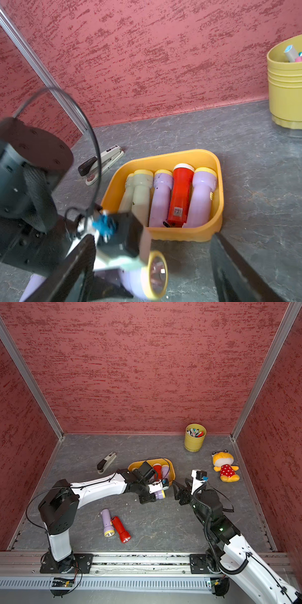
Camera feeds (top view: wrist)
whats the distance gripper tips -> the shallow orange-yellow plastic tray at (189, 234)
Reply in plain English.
Straight-line range from the fingertips to the shallow orange-yellow plastic tray at (189, 234): 18.1cm.
